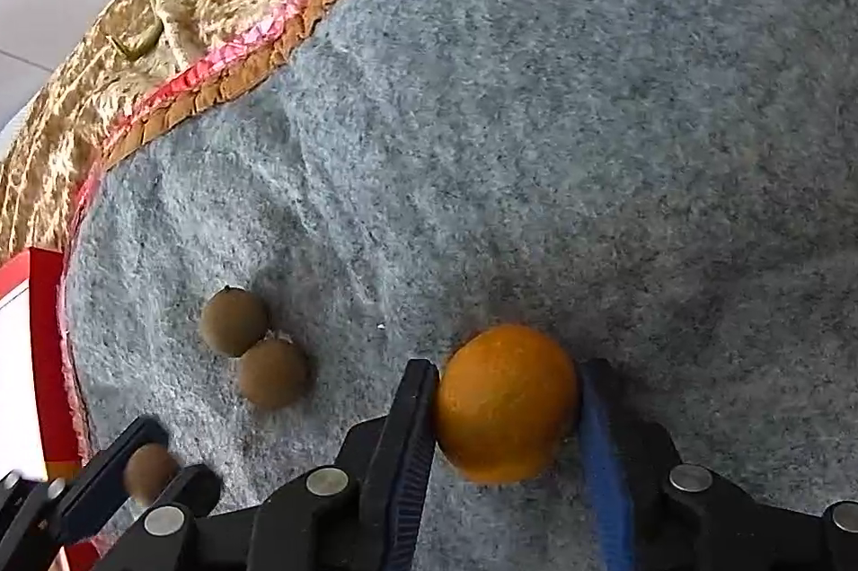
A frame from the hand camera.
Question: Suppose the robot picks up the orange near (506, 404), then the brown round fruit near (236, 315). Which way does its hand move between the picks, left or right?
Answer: left

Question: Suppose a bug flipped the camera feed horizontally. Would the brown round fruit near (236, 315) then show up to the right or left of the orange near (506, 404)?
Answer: right

